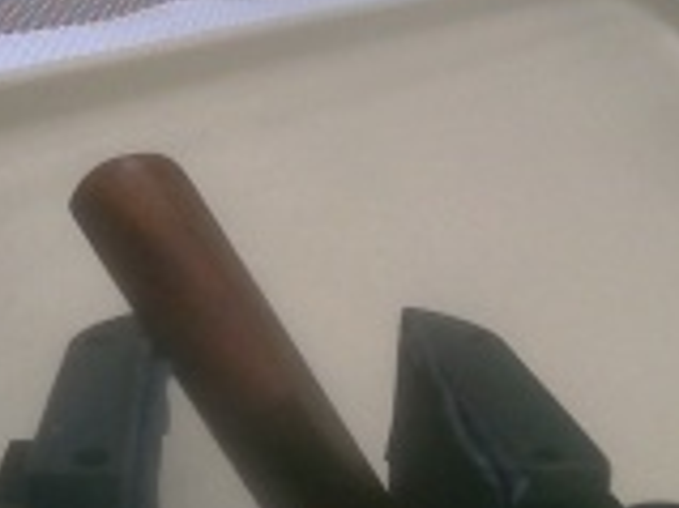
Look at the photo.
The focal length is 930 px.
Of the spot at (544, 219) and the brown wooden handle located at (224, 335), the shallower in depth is the brown wooden handle located at (224, 335).
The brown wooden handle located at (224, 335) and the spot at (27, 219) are eight centimetres apart.
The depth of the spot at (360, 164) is twenty-two centimetres.
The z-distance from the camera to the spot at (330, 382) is seventeen centimetres.
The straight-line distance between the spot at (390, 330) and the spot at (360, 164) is five centimetres.
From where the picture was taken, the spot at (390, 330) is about nineteen centimetres away.
